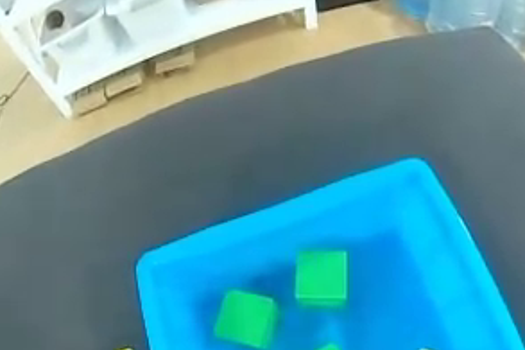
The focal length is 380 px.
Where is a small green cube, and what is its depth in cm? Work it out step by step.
Position in the image: (248, 316)
Edge pixels: (218, 311), (274, 326)
Apparent span = sqrt((274 - 218)^2 + (326 - 311)^2) = 58 px
Actual span ≈ 3.4 cm
Distance = focal length * actual span / apparent span = 380 * 3.4 / 58 = 22.3 cm
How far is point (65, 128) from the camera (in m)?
1.39
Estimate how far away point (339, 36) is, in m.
1.41
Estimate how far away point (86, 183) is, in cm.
31.2
